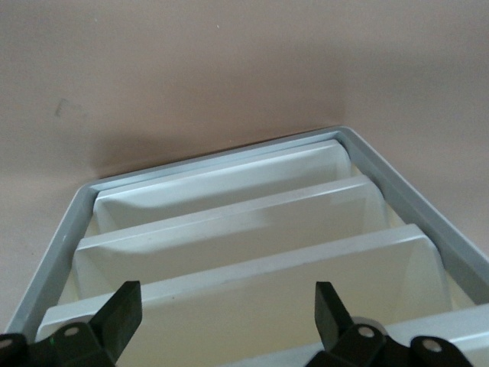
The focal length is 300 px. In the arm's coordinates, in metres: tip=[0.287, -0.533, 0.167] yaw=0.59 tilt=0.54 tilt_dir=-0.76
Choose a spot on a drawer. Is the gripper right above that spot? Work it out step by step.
Drawer: pixel (252, 267)
Going straight down, the gripper lands at: (213, 153)
Offset right in the picture: about 0.018 m
Offset up in the picture: about -0.006 m
Picture right, in the arm's axes = (cos(yaw), sin(yaw)) = (cos(0.59), sin(0.59)) = (0.831, 0.556)
Picture up, in the arm's axes = (-sin(yaw), cos(yaw)) = (-0.556, 0.831)
Move = offset right * picture right + offset up * picture up = 0.018 * (0.831, 0.556) + (-0.006) * (-0.556, 0.831) = (0.018, 0.005) m
Target = tip + move = (0.287, -0.533) + (0.018, 0.005) = (0.305, -0.528) m
Distance to move = sqrt(0.018^2 + 0.005^2) = 0.019 m
Lined up (within 0.02 m)? 0.019 < 0.02, so yes
